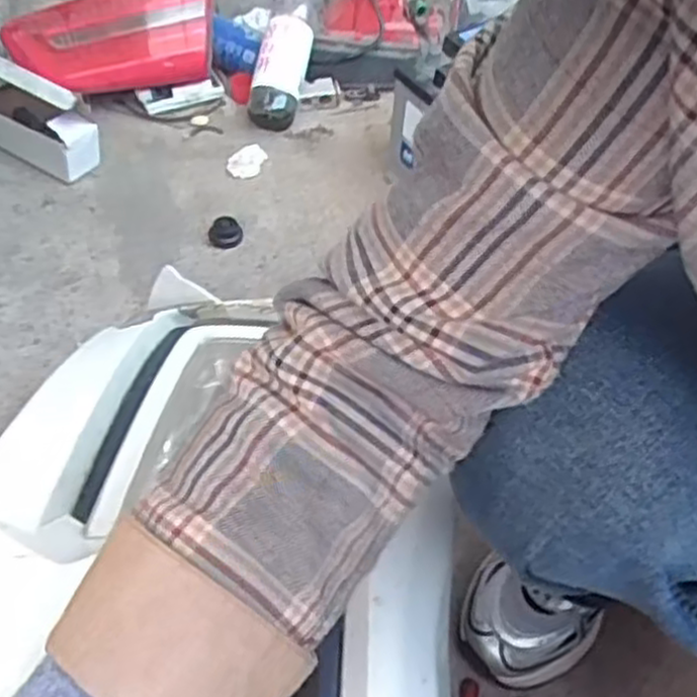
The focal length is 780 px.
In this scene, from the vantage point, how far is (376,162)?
106.4cm

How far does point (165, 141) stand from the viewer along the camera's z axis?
1087 millimetres

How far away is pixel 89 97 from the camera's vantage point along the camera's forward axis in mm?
1053

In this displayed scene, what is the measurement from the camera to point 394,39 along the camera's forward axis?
1.176m

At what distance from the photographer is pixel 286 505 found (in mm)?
271

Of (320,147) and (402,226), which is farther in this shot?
(320,147)

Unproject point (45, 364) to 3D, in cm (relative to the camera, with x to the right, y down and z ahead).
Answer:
(-31.1, 1.6, 81.1)

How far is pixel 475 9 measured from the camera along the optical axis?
1197mm

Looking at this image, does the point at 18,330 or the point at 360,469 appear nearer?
the point at 360,469

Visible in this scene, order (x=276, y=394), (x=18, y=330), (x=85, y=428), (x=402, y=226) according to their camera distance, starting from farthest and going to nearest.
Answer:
(x=18, y=330), (x=85, y=428), (x=276, y=394), (x=402, y=226)

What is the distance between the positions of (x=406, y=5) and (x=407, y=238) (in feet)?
3.477

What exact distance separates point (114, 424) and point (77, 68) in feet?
2.242

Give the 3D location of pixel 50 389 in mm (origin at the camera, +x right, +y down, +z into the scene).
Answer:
(-221, 30, 586)

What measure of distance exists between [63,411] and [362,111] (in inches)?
29.94

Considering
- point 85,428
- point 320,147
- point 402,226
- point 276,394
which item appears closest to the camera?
point 402,226

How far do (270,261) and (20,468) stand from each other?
0.486 meters

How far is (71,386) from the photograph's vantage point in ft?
1.943

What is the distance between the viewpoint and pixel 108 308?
872 millimetres

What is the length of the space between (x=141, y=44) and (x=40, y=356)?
19.61 inches

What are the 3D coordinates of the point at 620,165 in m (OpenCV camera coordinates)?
(0.078, -0.053, 0.222)

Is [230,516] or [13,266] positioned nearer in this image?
[230,516]

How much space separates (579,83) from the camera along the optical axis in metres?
0.214
